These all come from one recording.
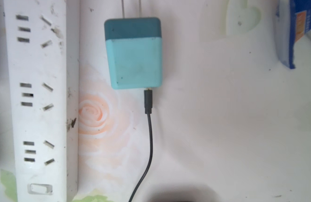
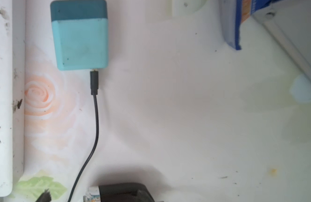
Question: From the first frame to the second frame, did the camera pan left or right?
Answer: right

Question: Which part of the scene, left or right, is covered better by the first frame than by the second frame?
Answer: left

